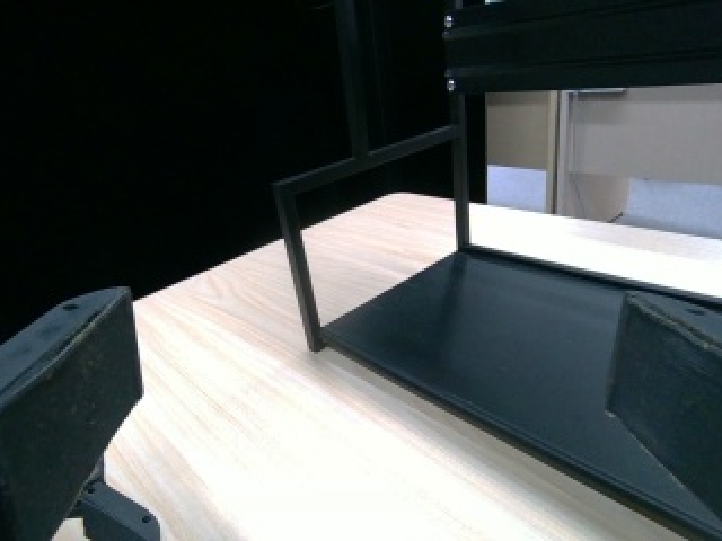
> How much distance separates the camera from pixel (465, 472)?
Its depth is about 9.6in.
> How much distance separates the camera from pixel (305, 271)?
Its depth is about 13.4in.
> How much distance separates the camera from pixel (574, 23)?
Its depth is about 12.3in.
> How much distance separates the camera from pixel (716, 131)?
Its depth is about 51.1in.
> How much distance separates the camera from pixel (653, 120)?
Its depth is about 54.4in.
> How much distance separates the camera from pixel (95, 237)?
Its depth is about 44.3in.
